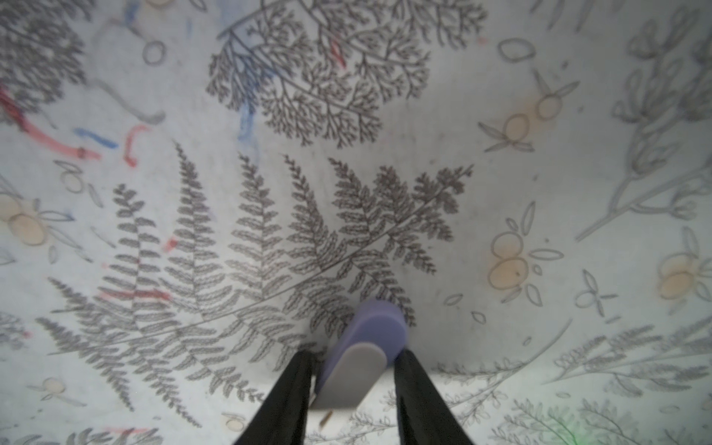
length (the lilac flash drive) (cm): 4.8
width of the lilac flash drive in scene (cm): 1.9
